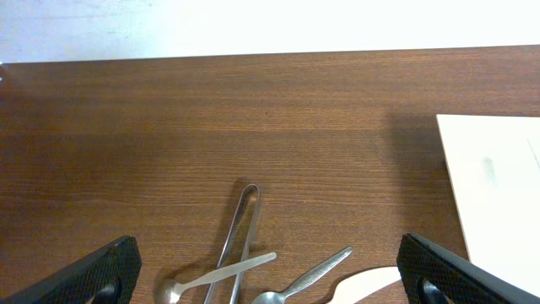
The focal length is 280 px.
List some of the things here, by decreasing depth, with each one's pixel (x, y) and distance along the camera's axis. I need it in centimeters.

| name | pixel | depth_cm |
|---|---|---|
| white board | [494, 165] | 29.8 |
| white plastic utensil | [352, 290] | 28.0 |

